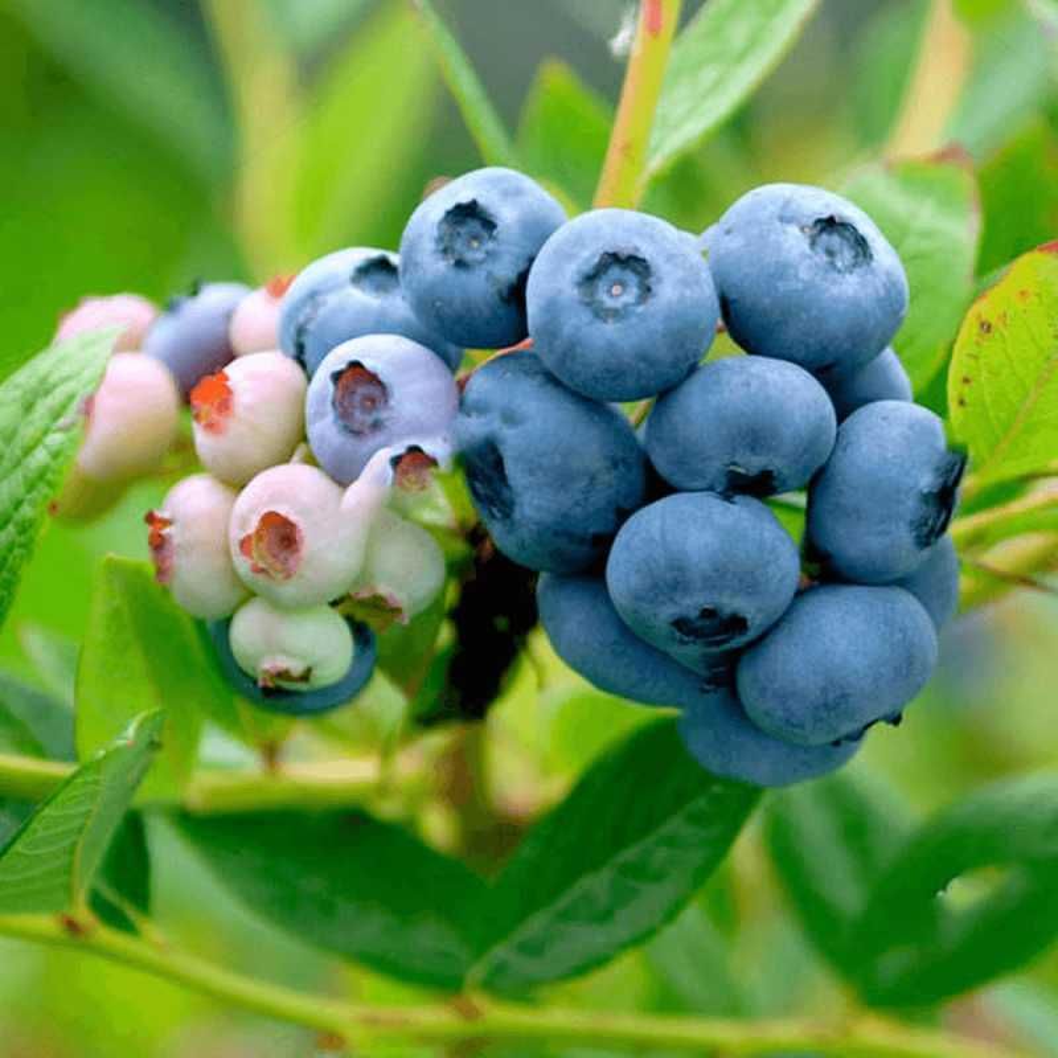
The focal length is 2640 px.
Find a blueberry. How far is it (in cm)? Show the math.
Pixel: (546, 466)
Edges: (488, 363), (602, 558)
Apparent span = sqrt((602 - 488)**2 + (558 - 363)**2) = 226 px
Actual span ~ 1.6 cm
Distance = focal length * actual span / apparent span = 2640 * 1.6 / 226 = 18.7 cm
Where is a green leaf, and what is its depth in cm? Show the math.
Pixel: (348, 889)
Edges: (179, 823), (470, 934)
Apparent span = sqrt((470 - 179)**2 + (934 - 823)**2) = 311 px
Actual span ~ 2.9 cm
Distance = focal length * actual span / apparent span = 2640 * 2.9 / 311 = 24.6 cm
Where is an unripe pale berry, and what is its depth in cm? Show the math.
Pixel: (196, 546)
Edges: (185, 478), (208, 619)
Apparent span = sqrt((208 - 185)**2 + (619 - 478)**2) = 143 px
Actual span ~ 1.1 cm
Distance = focal length * actual span / apparent span = 2640 * 1.1 / 143 = 20.3 cm
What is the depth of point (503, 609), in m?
0.21
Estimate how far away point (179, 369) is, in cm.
22.4
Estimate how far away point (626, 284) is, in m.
0.18
